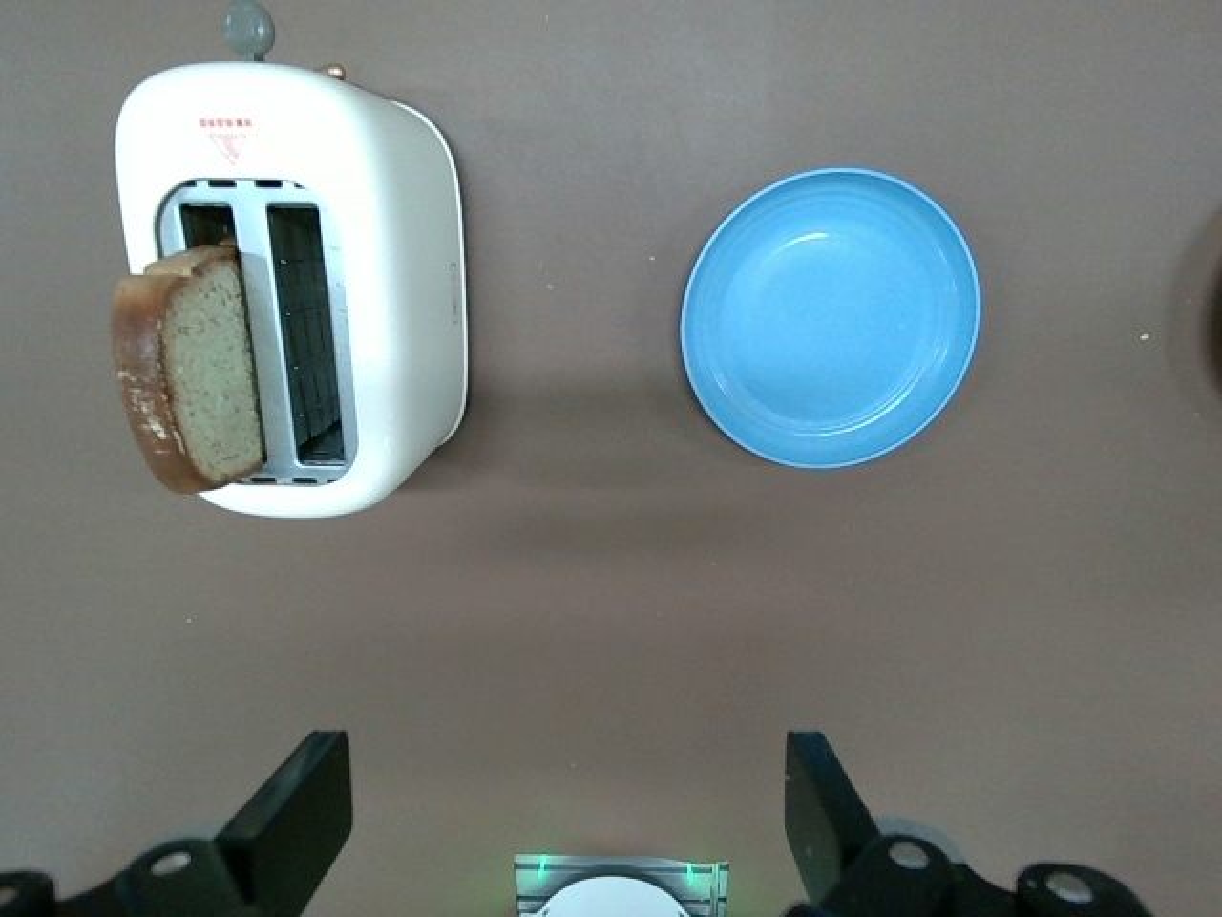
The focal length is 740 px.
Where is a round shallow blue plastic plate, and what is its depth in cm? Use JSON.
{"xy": [829, 329], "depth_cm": 51.0}
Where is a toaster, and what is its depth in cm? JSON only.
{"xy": [329, 180], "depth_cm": 34.0}
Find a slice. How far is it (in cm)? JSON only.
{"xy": [184, 362], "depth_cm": 31.2}
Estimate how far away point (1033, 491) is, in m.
0.55
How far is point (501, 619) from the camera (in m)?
0.59
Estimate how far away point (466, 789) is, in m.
0.65
